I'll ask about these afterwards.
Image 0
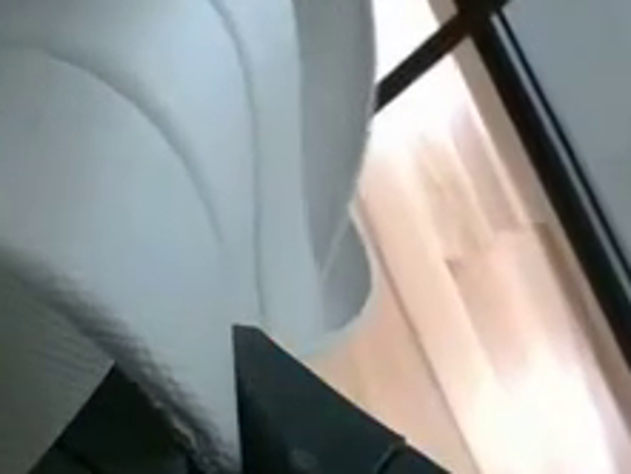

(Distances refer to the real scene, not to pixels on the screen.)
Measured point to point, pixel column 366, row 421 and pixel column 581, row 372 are 491 millimetres apart.
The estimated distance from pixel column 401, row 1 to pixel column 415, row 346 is 225 millimetres.
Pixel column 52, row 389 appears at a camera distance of 135 millimetres.
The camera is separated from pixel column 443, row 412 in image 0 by 487 millimetres.
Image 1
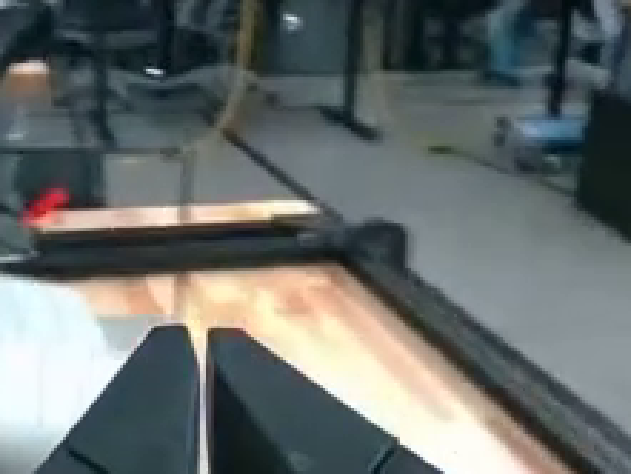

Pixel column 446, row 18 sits 5688 millimetres from the camera.
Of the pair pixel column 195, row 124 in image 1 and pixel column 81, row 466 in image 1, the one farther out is pixel column 195, row 124 in image 1.
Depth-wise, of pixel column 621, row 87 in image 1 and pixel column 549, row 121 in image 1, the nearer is pixel column 621, row 87 in image 1.
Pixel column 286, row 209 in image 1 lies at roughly 1020 millimetres from the camera.
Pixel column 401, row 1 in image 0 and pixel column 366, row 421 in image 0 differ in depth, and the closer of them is pixel column 366, row 421 in image 0.
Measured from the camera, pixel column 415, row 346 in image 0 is 494 millimetres away.
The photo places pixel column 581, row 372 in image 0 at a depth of 551 millimetres.
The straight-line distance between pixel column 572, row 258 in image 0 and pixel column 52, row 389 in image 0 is 489 millimetres.
